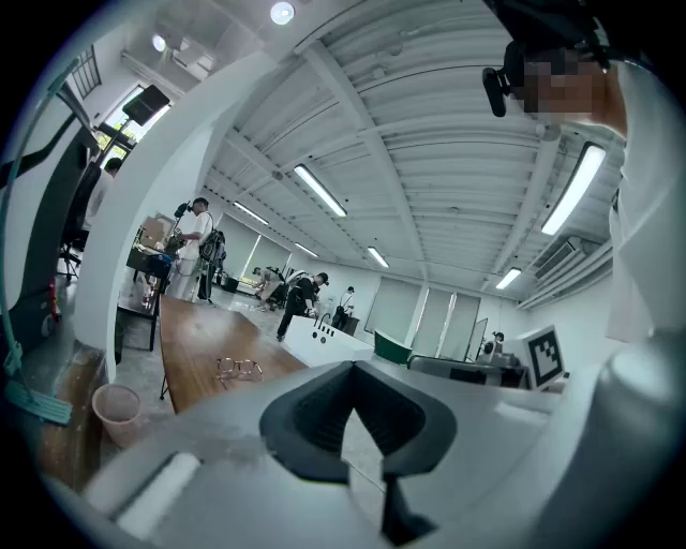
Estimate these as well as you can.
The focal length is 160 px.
nearer the camera, the point at (291, 165) or the point at (398, 216): the point at (291, 165)
the point at (402, 302) z distance from camera: 4.5 meters
distance camera to the point at (460, 164): 1.4 meters
the point at (244, 171) z-depth: 2.7 meters
depth at the point at (341, 138): 1.5 meters
